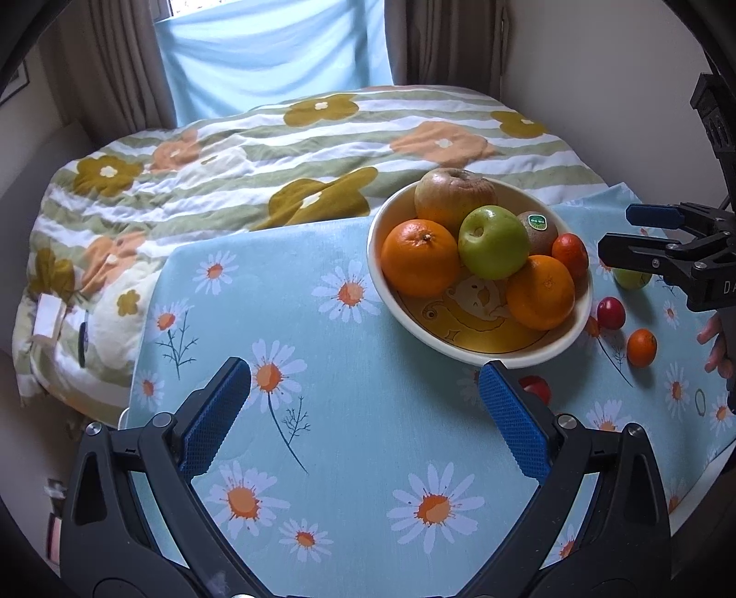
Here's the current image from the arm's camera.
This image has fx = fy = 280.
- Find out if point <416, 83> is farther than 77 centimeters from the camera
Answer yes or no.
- yes
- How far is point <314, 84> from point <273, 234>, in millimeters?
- approximately 1277 millimeters
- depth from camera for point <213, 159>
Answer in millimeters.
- approximately 743 millimeters
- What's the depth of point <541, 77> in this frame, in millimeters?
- approximately 786 millimeters
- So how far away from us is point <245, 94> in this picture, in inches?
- approximately 43.0 inches
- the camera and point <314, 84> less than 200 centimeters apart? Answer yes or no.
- yes
